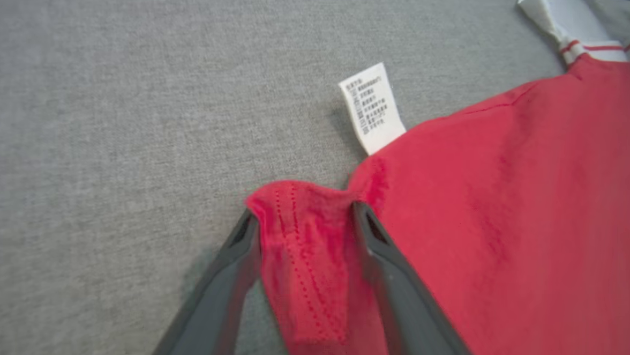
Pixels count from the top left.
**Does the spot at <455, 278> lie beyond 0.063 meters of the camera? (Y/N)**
Y.

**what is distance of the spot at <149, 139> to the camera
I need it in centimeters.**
10 centimeters.

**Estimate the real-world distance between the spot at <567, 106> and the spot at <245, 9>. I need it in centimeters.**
21 centimeters.

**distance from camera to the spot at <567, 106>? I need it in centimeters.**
17 centimeters.

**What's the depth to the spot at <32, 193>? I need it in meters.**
0.09 meters.

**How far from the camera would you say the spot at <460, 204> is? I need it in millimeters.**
123 millimeters.

